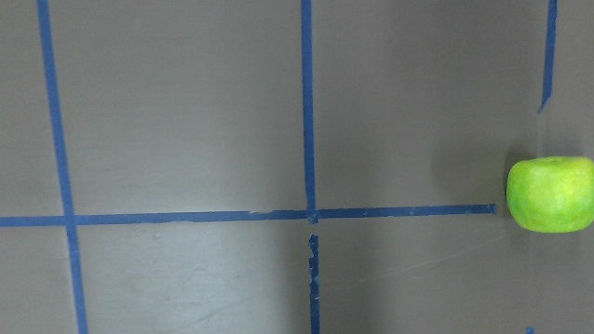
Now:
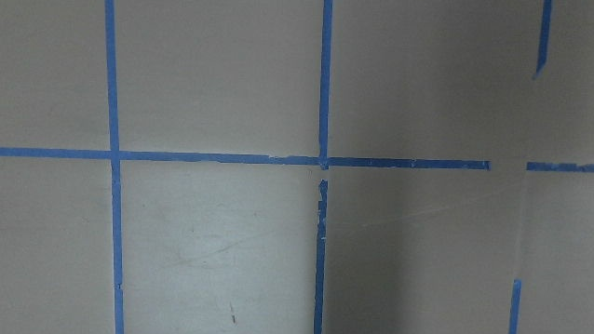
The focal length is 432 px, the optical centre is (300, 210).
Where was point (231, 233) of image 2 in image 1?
[212, 299]
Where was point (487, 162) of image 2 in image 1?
[492, 205]
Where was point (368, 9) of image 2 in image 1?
[355, 41]
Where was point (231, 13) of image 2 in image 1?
[196, 51]
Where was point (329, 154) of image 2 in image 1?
[317, 207]
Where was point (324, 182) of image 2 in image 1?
[314, 237]
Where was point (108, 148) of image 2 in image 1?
[61, 213]
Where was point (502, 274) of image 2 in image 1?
[511, 323]
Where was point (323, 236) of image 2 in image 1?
[316, 296]
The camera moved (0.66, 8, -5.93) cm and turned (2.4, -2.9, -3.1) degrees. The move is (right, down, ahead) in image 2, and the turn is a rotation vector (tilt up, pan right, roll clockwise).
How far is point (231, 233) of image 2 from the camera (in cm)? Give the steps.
Same point in image 1: (212, 299)
Lens distortion: small
Corrected for the turn = (212, 299) rotated by (-2.4, 2.9, 3.1) degrees = (229, 313)
Shift in y = 313 - 233 = 80 px
Pixels from centre = 313 - 210 = 103 px
Depth = (focal length * move down - pixels from centre * move ahead) / shift = (432 * 8 - 103 * (-5.93)) / 80 = (3456 - (-610.79)) / 80 = 4066.79 / 80 = 50.8 cm
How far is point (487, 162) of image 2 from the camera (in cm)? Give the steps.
Same point in image 1: (492, 205)
Lens distortion: small
Corrected for the turn = (492, 205) rotated by (-2.4, 2.9, 3.1) degrees = (518, 234)
Shift in y = 234 - 162 = 72 px
Pixels from centre = 234 - 210 = 24 px
Depth = (focal length * move down - pixels from centre * move ahead) / shift = (432 * 8 - 24 * (-5.93)) / 72 = (3456 - (-142.32)) / 72 = 3598.32 / 72 = 50.0 cm
